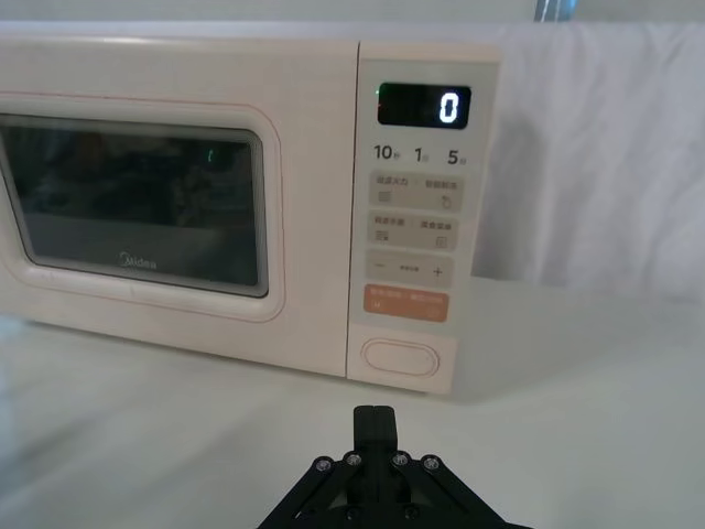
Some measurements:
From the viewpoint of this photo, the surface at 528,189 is 577 millimeters away.
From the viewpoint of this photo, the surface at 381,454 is 145 millimeters away.
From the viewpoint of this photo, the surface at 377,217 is 284 millimeters away.
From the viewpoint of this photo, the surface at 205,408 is 325 millimeters away.
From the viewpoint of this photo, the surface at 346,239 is 295 millimeters away.
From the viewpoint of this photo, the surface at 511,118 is 552 millimeters away.
